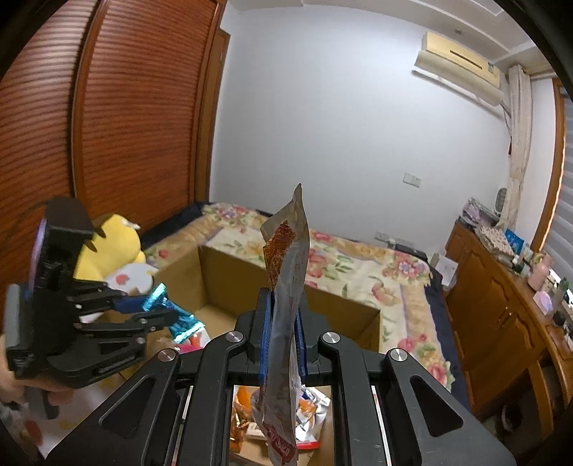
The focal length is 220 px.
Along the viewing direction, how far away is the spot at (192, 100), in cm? approx. 93.6 cm
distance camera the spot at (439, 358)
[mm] approx. 583 mm
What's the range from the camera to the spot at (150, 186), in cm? approx. 89.1 cm
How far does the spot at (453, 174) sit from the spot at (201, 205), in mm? approx. 2112 mm
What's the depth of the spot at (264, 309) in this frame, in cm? approx. 10.1 cm
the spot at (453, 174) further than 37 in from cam yes
